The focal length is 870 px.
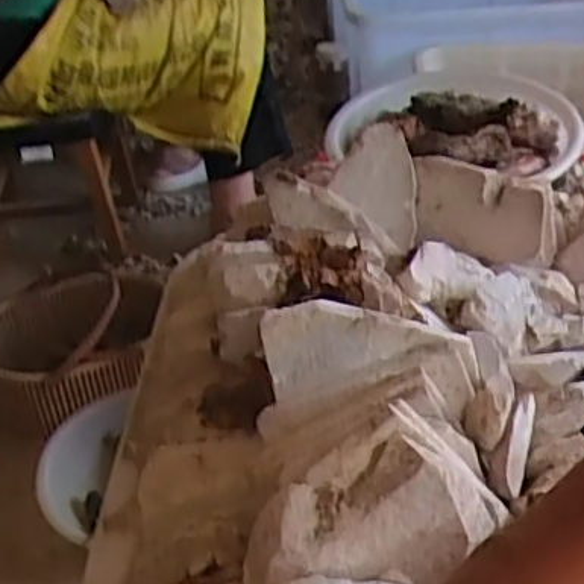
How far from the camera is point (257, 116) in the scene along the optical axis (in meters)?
1.546

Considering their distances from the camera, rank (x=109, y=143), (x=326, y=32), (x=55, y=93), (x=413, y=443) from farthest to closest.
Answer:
(x=326, y=32) > (x=109, y=143) > (x=55, y=93) > (x=413, y=443)

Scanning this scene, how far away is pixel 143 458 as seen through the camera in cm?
53.8

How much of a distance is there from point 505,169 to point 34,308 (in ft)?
2.591

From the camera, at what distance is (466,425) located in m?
0.454

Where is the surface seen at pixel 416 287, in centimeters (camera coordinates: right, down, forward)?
(7.9, -0.3, 55.1)

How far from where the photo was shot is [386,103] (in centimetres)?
115.7

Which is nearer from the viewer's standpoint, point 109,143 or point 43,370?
point 43,370

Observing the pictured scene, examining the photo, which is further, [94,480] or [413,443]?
[94,480]

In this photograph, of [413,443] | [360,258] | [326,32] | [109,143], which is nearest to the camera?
[413,443]

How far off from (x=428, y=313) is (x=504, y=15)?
1275mm

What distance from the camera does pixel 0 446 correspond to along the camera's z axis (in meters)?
1.301

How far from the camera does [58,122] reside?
1462mm

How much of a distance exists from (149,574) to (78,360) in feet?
2.682

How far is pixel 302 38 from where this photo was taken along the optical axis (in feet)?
7.574

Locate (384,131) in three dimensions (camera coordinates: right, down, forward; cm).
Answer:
(6.1, -10.5, 57.4)

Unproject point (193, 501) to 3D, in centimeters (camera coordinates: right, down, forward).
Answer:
(-5.6, 11.9, 48.7)

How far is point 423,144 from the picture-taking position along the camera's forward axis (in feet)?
3.385

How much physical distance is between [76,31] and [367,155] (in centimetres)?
95.8

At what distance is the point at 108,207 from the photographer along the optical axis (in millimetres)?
1628

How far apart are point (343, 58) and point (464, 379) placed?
1604mm

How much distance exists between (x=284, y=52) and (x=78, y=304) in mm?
1117

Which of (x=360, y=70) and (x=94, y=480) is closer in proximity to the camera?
(x=94, y=480)
